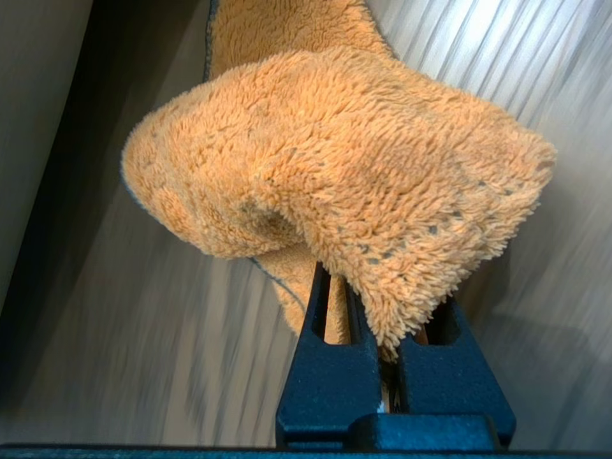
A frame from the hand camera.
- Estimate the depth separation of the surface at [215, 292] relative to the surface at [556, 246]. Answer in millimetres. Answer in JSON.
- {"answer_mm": 50}
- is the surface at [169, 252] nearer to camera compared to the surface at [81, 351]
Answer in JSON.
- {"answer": true}
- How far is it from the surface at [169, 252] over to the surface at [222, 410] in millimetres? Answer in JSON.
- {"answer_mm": 70}
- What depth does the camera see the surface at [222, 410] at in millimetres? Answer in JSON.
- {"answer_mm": 169}
